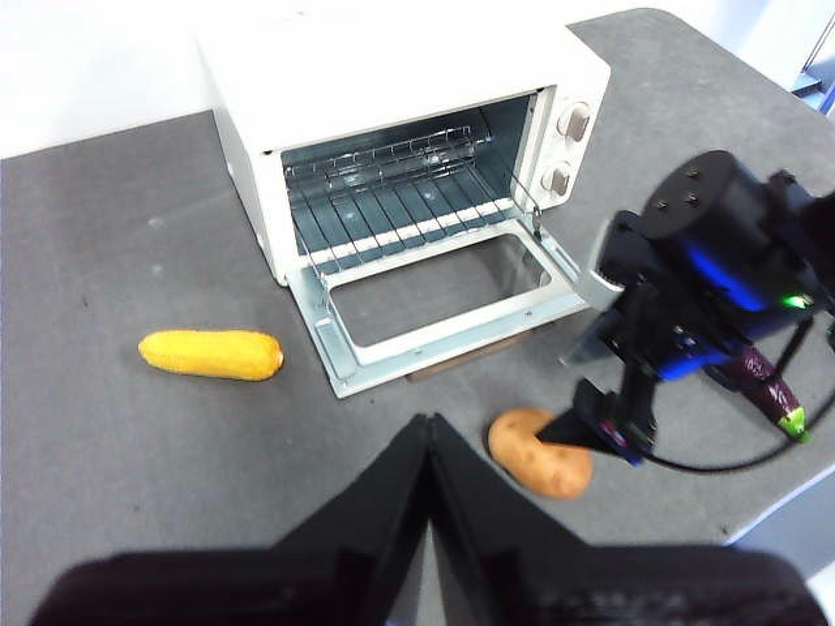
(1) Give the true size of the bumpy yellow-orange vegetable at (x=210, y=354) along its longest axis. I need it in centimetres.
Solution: 13.6
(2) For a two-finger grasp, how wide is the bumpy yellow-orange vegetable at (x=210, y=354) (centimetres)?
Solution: 4.3
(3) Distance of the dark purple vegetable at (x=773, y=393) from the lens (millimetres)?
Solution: 570
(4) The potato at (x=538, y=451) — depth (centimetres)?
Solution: 51.0
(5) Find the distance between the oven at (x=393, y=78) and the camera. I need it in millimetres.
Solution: 532
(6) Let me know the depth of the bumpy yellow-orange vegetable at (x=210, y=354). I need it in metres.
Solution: 0.546
